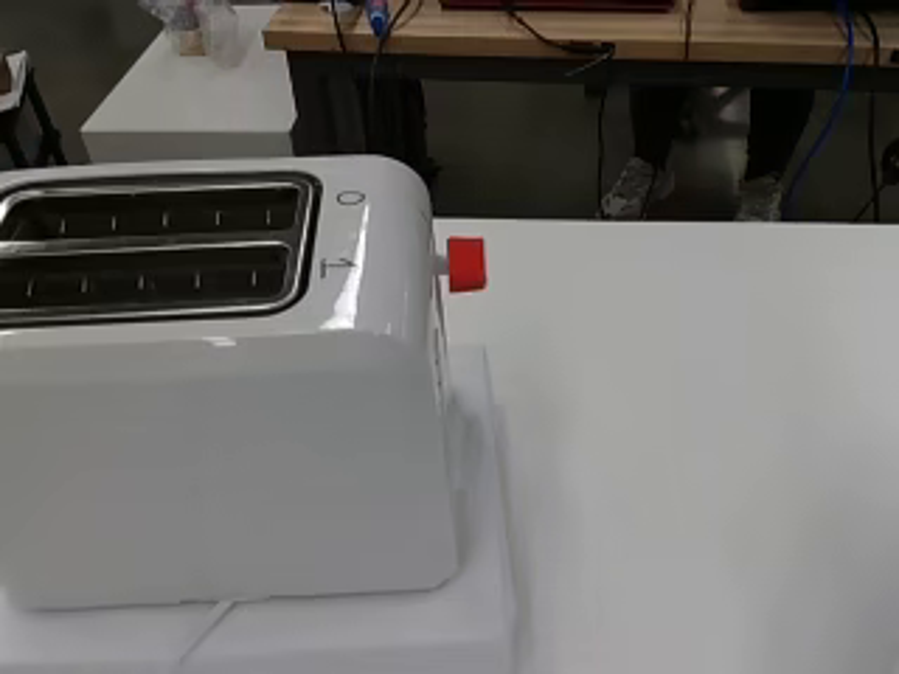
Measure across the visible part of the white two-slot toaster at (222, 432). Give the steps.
True size ≈ 21.7 cm
Endpoints: (210, 164), (230, 596)
Apparent size = √((230 − 210)² + (596 − 164)²) = 432 px
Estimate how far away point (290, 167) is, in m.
0.43
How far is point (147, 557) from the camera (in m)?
0.41
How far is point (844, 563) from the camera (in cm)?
49.6
